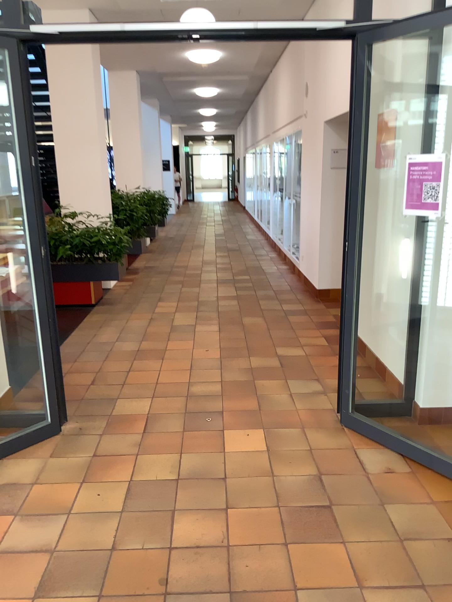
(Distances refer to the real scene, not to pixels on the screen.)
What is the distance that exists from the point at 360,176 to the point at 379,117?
978 millimetres

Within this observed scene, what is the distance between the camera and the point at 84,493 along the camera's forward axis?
8.29ft

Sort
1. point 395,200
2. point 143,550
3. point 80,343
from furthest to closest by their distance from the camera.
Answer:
point 80,343 > point 395,200 > point 143,550

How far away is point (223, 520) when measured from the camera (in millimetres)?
2324

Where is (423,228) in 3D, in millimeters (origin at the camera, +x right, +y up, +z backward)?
(1145, 382, -2889)

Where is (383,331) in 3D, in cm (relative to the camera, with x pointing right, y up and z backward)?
(126, -30, -399)

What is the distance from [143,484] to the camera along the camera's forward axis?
2.60m

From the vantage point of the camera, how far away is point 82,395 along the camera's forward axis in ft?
11.9

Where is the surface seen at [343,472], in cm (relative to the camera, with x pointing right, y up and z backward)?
(63, -95, -267)

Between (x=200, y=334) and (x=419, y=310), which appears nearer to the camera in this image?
(x=419, y=310)

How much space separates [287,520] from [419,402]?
138 centimetres

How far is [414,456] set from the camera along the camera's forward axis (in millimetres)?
2734

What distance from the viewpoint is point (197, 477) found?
8.71 feet

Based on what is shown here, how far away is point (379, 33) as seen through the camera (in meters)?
2.62

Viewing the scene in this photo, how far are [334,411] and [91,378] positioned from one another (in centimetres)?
186

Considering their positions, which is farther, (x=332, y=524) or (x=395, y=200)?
(x=395, y=200)

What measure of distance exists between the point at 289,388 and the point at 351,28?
236cm

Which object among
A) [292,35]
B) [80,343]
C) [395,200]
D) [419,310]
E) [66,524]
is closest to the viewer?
[66,524]

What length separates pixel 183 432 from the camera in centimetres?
310

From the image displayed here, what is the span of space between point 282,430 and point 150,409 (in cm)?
91

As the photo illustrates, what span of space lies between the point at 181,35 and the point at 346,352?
2.09m

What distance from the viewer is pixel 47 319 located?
3115 mm

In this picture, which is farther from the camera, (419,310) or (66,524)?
(419,310)
